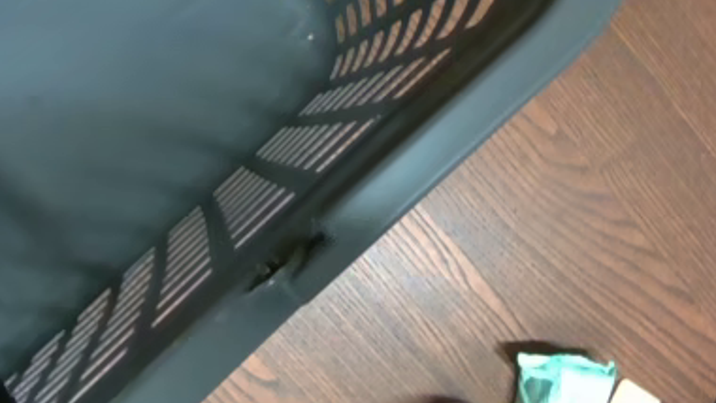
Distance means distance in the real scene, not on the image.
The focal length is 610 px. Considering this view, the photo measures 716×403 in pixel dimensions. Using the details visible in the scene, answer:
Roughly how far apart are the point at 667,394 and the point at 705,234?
0.444 feet

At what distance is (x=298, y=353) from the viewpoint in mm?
440

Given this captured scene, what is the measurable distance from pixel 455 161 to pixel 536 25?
0.044 meters

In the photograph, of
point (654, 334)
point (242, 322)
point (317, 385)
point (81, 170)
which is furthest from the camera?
point (654, 334)

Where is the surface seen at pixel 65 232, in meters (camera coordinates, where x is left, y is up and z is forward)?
(0.185, -0.020, 0.380)

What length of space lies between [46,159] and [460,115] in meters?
0.306

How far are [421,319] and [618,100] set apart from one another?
23.3 centimetres

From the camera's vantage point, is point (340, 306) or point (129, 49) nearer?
point (129, 49)

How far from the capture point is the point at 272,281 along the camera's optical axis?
0.160 meters

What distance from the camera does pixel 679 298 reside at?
1.659 feet

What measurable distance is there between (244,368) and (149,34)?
0.771 ft

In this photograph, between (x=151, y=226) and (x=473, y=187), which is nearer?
(x=151, y=226)

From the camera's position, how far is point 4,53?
368mm

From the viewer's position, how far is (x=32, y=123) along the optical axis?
374 millimetres

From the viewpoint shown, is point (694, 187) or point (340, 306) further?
point (694, 187)

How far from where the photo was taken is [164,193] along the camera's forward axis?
0.390 meters

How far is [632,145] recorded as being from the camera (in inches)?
19.35

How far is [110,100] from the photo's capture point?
0.383 metres

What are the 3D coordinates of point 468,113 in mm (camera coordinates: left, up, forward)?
(-30, 24, 167)

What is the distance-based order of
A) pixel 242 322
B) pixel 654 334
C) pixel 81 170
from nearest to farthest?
1. pixel 242 322
2. pixel 81 170
3. pixel 654 334

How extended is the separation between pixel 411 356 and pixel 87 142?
0.271 m

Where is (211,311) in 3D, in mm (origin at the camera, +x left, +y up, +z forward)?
(39, -29, 161)

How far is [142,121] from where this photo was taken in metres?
0.387
